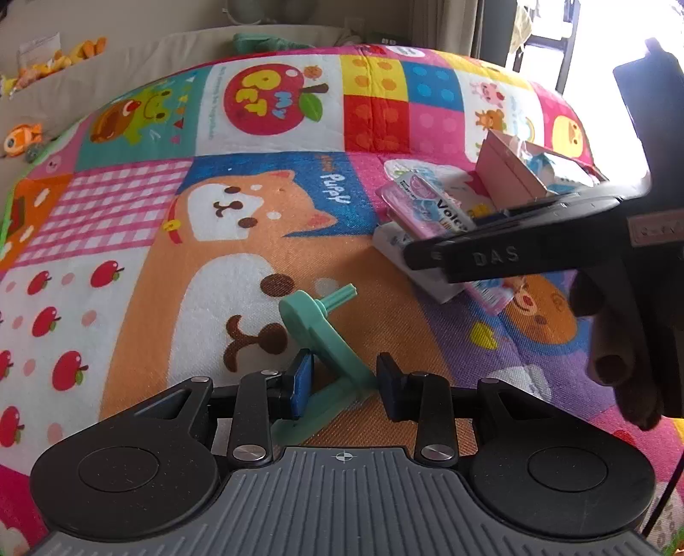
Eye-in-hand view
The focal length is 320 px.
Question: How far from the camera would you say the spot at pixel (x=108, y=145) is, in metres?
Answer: 0.328 metres.

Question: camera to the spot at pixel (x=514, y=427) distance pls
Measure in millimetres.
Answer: 65 millimetres.

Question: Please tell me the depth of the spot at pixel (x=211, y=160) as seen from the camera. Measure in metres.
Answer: 0.356 metres.

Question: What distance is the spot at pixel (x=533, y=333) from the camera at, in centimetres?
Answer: 20.1 centimetres.

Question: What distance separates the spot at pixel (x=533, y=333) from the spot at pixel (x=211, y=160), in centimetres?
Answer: 39.0 centimetres.

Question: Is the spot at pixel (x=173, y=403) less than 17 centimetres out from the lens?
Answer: Yes.

